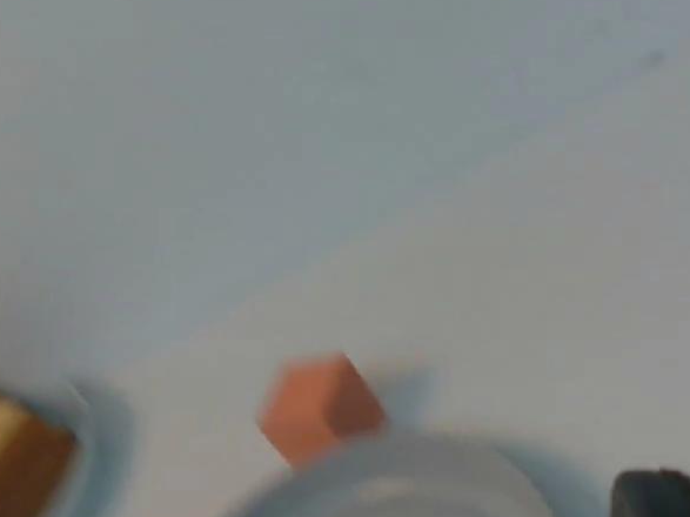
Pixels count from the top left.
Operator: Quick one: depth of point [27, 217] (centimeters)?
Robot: Somewhere near 59.6 cm.
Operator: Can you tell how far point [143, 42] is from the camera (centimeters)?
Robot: Maybe 54.1 cm.
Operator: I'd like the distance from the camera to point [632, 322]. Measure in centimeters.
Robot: It's 43.7 cm away.
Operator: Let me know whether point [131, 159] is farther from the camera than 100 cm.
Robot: no
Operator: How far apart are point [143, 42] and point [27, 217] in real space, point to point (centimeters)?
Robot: That's roughly 12.7 cm.
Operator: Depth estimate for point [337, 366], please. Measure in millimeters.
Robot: Looks like 465 mm.
